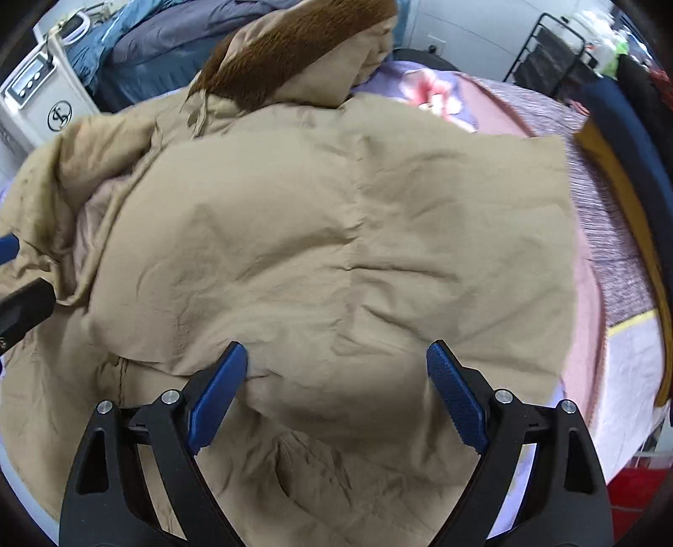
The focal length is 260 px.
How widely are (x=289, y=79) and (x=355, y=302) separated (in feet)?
0.685

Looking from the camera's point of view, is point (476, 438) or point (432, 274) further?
point (432, 274)

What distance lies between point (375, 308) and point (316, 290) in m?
0.033

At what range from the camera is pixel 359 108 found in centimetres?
19.9

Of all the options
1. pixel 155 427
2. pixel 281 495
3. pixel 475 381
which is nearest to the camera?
pixel 155 427

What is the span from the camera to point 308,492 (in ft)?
0.384

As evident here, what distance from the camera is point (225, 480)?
11.5 cm

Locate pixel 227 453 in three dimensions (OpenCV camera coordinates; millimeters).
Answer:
(-65, 109, 122)

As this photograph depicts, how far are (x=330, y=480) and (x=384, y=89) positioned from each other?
40.0cm

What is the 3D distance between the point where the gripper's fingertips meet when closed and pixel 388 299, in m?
0.036

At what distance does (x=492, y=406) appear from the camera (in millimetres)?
65

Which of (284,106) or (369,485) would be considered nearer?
(369,485)

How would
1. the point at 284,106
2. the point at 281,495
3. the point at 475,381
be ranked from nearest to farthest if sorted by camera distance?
the point at 475,381
the point at 281,495
the point at 284,106

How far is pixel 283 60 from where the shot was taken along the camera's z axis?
6.68 inches

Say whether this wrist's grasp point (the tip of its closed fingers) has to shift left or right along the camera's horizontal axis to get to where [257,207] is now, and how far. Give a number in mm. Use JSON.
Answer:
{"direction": "left", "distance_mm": 43}

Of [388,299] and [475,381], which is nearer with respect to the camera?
[475,381]

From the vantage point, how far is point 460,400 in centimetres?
7.7

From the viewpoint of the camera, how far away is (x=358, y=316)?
0.434 ft

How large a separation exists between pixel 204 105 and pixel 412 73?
0.267 metres

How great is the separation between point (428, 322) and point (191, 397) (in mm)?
112

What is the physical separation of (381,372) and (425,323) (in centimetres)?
3.4

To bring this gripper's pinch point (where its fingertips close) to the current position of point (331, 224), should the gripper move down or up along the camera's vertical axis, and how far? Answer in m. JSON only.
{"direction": "up", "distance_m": 0.065}

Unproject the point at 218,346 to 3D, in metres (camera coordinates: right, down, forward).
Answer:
(-0.062, 0.038, 0.125)

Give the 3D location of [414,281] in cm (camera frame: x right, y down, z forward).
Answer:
(4.3, 0.4, 13.4)

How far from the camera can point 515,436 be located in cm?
5.0

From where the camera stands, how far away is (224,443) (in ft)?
0.405

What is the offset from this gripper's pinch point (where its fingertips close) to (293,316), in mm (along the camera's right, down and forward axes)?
(-22, -15, 3)
